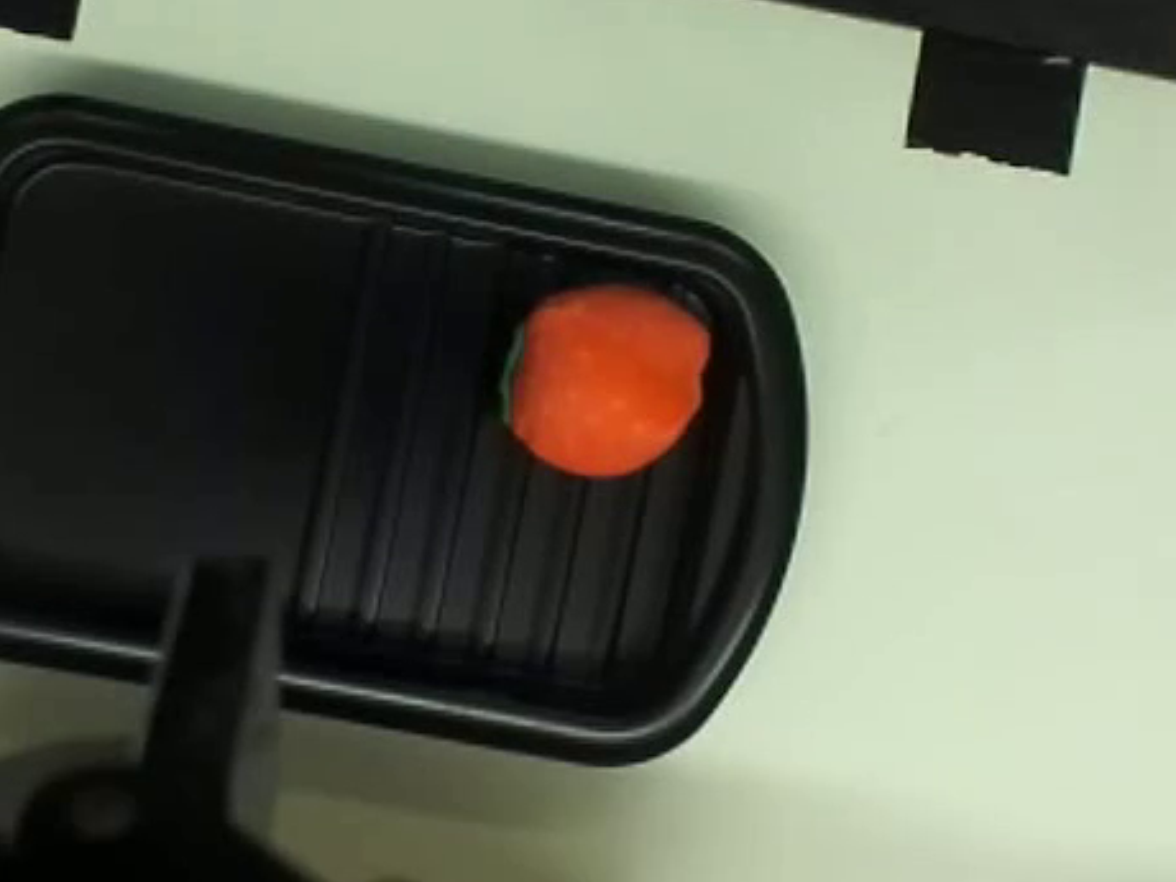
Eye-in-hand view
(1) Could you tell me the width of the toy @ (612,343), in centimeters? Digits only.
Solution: 5.0
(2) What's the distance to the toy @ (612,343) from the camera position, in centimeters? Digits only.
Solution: 48.7
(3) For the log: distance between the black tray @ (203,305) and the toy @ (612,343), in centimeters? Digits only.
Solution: 12.3
